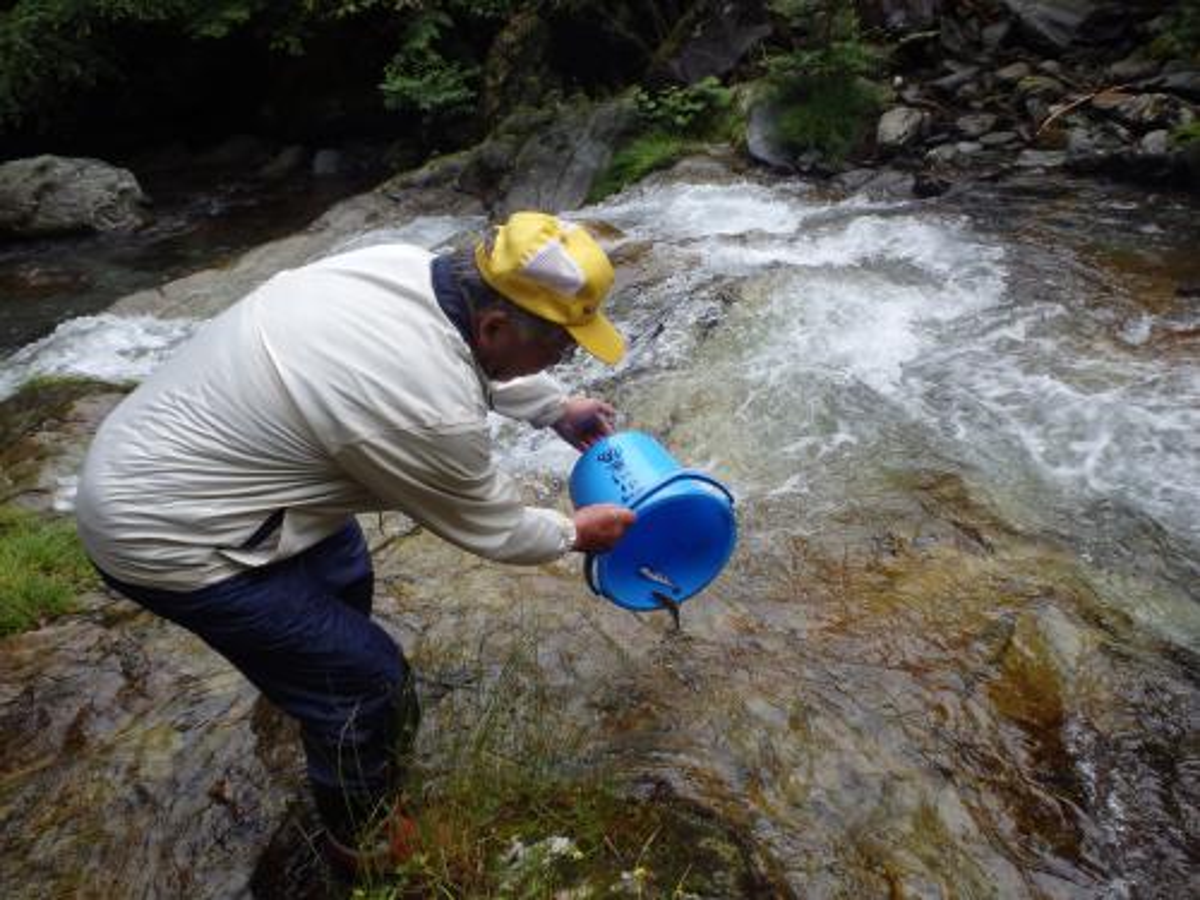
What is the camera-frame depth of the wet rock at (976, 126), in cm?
839.8
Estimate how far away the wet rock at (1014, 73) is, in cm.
859.4
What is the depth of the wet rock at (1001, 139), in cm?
821.1
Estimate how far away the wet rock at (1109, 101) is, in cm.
785.5
